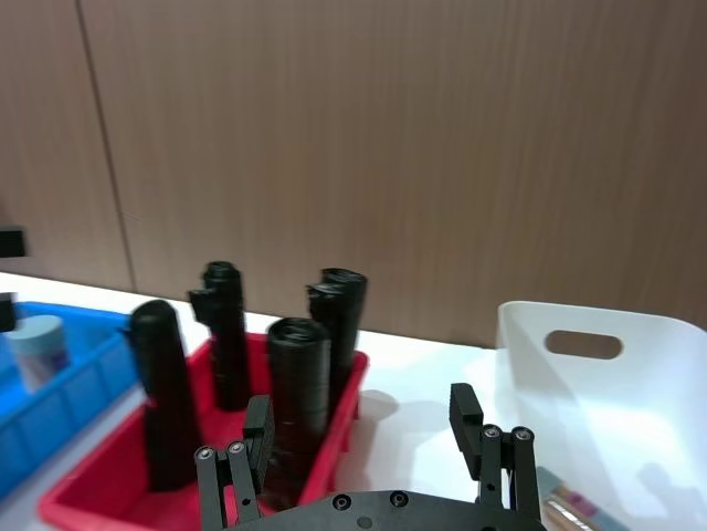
Input: Is the separation between the spot at (380,419) and the camera under 20 centimeters?
Output: no
Input: How much is the distance from the spot at (98,425) to the spot at (561,145)? Use a full sentence.
Output: In the real scene, the spot at (98,425) and the spot at (561,145) are separated by 57.5 centimeters, point to point.
Input: Depth reading at the spot at (561,145)? Use a full sentence.
Output: The spot at (561,145) has a depth from the camera of 47.4 centimeters.
Input: Relative to the camera, is the spot at (243,102) farther off than the spot at (98,425)?
Output: yes
